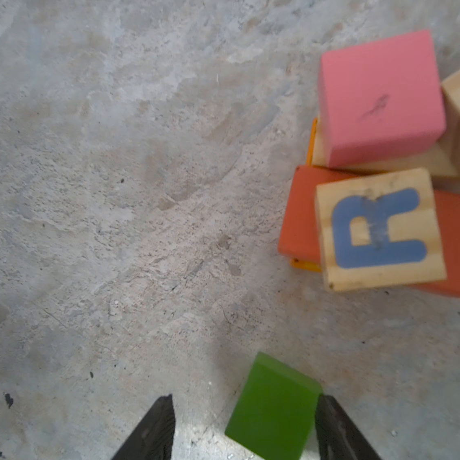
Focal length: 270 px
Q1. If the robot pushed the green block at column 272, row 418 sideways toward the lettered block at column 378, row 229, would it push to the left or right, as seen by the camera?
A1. Right

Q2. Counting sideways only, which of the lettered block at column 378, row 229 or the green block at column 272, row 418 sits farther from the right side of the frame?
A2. The green block

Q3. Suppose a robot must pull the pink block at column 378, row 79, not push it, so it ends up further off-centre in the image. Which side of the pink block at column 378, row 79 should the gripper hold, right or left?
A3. Right

